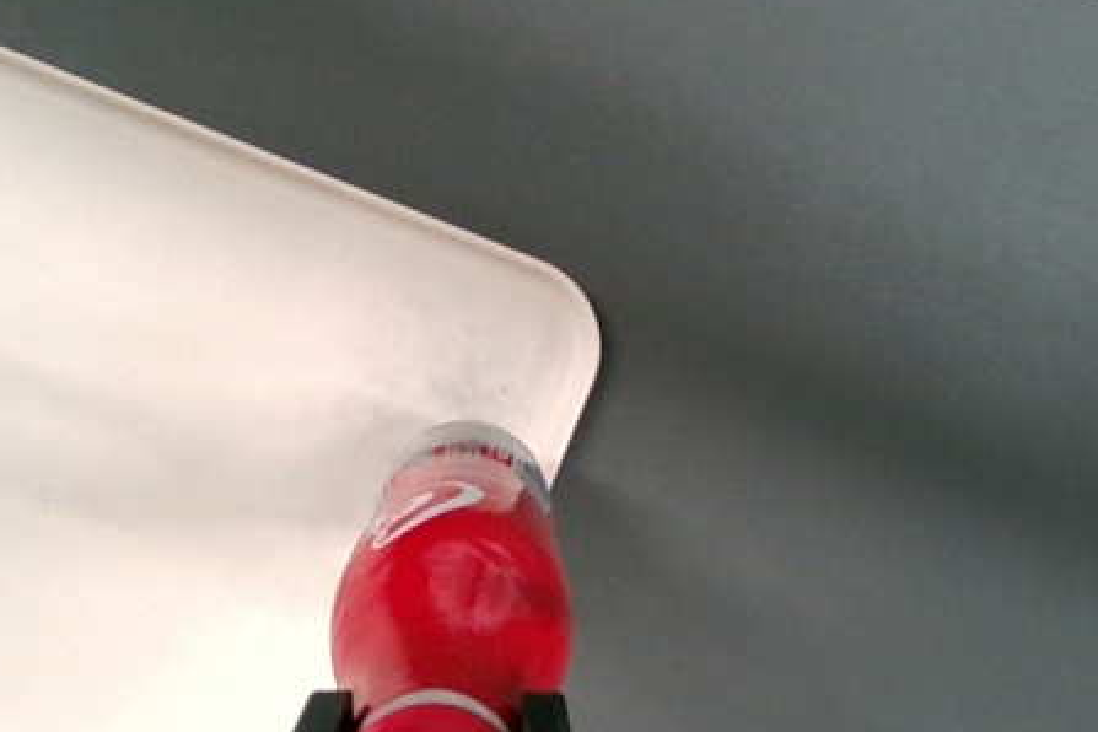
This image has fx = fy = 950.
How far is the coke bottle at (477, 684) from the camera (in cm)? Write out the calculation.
Physical size ≈ 3.9 cm
Opposite edges: (337, 684), (561, 684)
Size in the image = 561 - 337 = 224 px
Distance from the camera = focal length · physical size / size in the image = 950 · 3.9 / 224 = 16.5 cm
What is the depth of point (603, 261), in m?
0.370
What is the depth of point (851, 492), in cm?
38.0
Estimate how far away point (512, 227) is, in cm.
36.8
